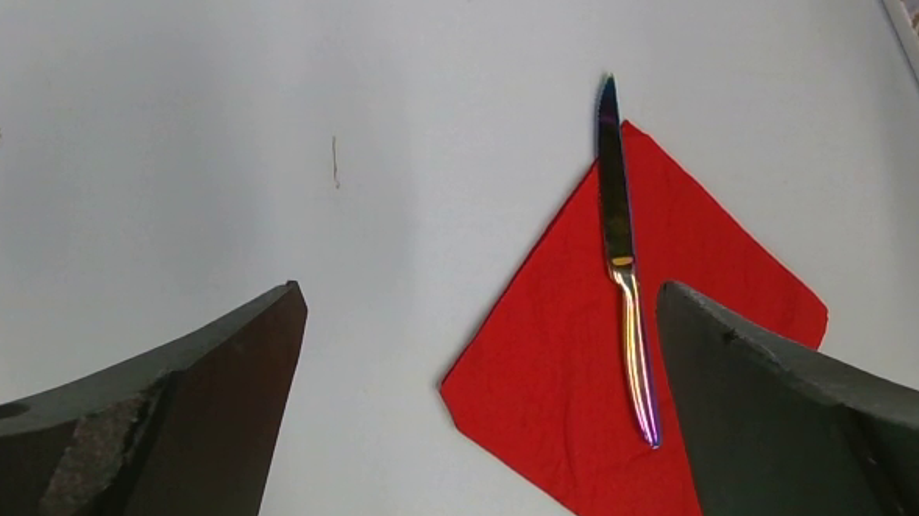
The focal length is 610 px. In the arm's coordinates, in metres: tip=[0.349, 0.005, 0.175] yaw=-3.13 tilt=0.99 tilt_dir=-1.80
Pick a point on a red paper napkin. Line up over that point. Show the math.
Red paper napkin: at (535, 392)
Where the gripper would land: (372, 282)
Error right in the image ≈ 0.088 m
Error up in the image ≈ -0.060 m
Image right, in the arm's axes = (cos(yaw), sin(yaw)) = (cos(-3.13), sin(-3.13)) = (-1.000, -0.012)
Image up, in the arm's axes = (-sin(yaw), cos(yaw)) = (0.012, -1.000)
Move = error right · image right + error up · image up = 0.088 · (-1.000, -0.012) + (-0.060) · (0.012, -1.000) = (-0.089, 0.059) m
New position = tip + move = (0.349, 0.005) + (-0.089, 0.059) = (0.260, 0.064) m
Length of the move = √((-0.089)² + 0.059²) = 0.107 m
Lined up before moving (within 0.02 m)? 0.107 ≥ 0.02, so no
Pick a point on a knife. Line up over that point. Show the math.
Knife: at (615, 209)
Where the gripper would land: (372, 282)
Error right in the image ≈ 0.137 m
Error up in the image ≈ 0.039 m
Image right, in the arm's axes = (cos(yaw), sin(yaw)) = (cos(-3.13), sin(-3.13)) = (-1.000, -0.012)
Image up, in the arm's axes = (-sin(yaw), cos(yaw)) = (0.012, -1.000)
Move = error right · image right + error up · image up = 0.137 · (-1.000, -0.012) + 0.039 · (0.012, -1.000) = (-0.137, -0.041) m
New position = tip + move = (0.349, 0.005) + (-0.137, -0.041) = (0.212, -0.036) m
Length of the move = √((-0.137)² + (-0.041)²) = 0.143 m
Lined up before moving (within 0.02 m)? 0.143 ≥ 0.02, so no
